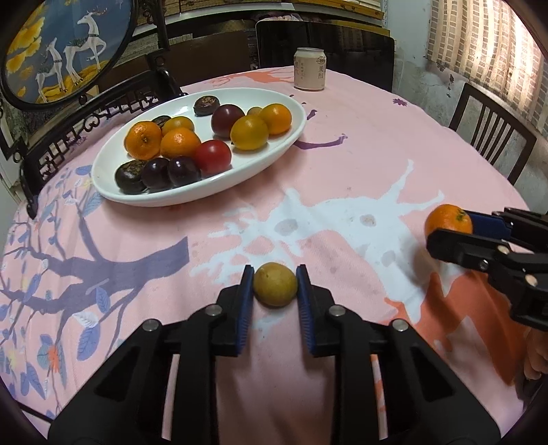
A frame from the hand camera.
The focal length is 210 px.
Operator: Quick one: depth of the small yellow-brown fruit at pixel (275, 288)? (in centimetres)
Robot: The camera is separated from the small yellow-brown fruit at pixel (275, 288) by 10 cm.
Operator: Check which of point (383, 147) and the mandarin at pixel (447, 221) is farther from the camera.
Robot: Of point (383, 147) and the mandarin at pixel (447, 221), the one sitting further away is point (383, 147).
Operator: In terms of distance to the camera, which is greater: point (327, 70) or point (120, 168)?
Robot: Of point (327, 70) and point (120, 168), the more remote from the camera is point (327, 70).
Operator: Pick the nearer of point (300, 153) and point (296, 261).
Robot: Comparing point (300, 153) with point (296, 261), the nearer to the camera is point (296, 261).
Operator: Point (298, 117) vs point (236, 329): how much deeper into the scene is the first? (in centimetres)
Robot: In this image, point (298, 117) is behind point (236, 329) by roughly 14 cm.
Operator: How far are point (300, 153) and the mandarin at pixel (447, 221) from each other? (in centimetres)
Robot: Going straight from point (300, 153) to the mandarin at pixel (447, 221) covers 16 cm.
